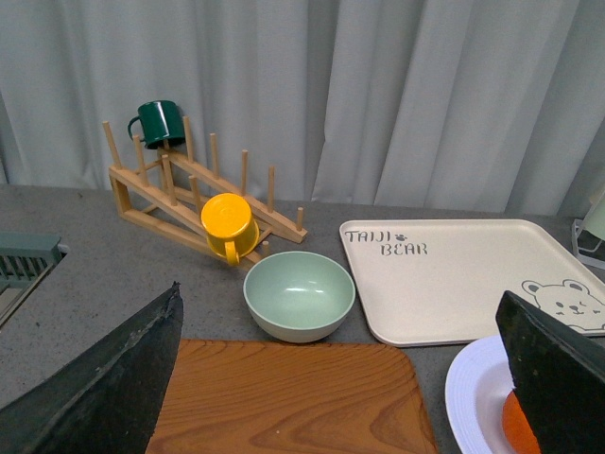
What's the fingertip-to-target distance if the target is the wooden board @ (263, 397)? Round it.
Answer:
approximately 32 centimeters
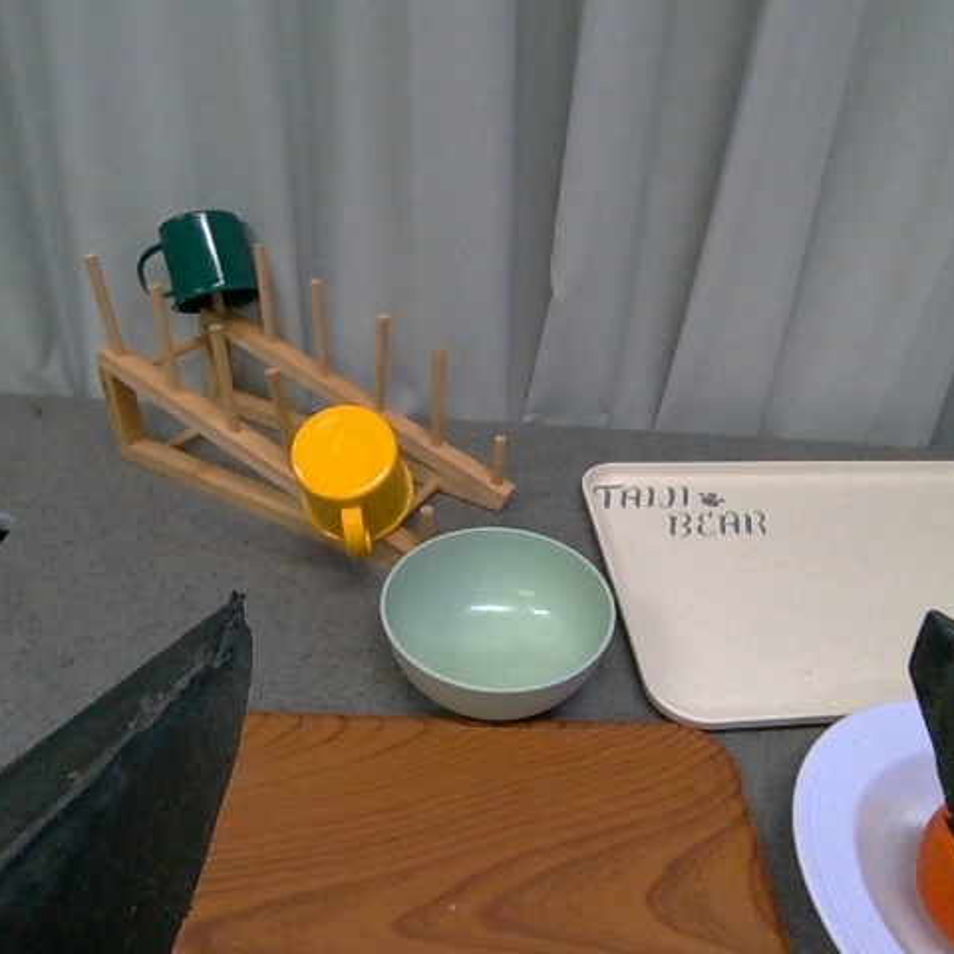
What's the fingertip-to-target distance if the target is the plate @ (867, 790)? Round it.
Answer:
approximately 38 centimeters
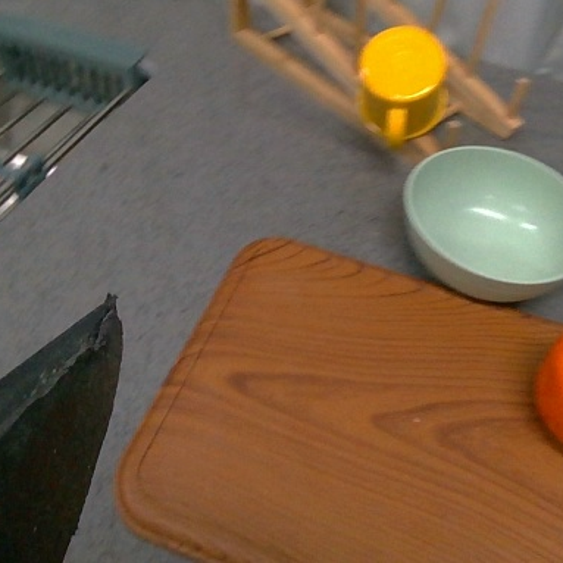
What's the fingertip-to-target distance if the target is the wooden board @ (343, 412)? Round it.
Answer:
approximately 27 centimeters
